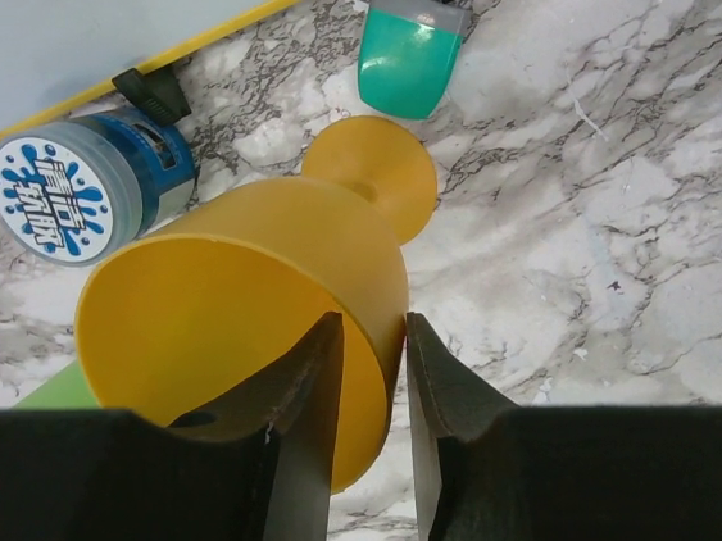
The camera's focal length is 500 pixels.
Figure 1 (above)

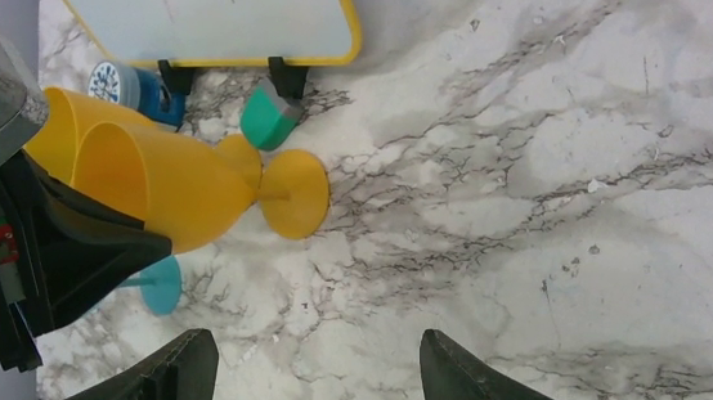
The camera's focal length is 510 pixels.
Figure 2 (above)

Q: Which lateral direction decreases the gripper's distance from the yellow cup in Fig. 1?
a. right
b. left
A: b
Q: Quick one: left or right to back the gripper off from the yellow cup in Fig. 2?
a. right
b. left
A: a
